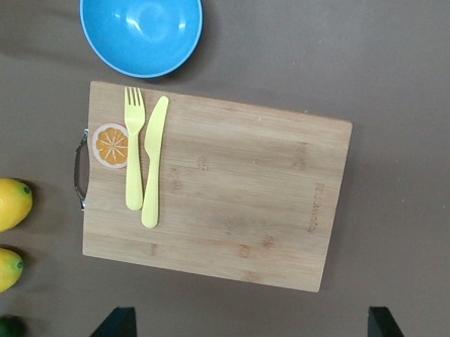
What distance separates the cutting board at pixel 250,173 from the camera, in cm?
The camera is 50 centimeters from the cutting board at pixel 250,173.
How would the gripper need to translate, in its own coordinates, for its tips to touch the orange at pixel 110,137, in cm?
That's 20 centimeters left, 7 centimeters up and 34 centimeters forward.
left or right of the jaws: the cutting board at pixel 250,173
I'm going with left.
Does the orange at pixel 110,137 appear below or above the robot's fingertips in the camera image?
The orange at pixel 110,137 appears above the robot's fingertips in the camera image.
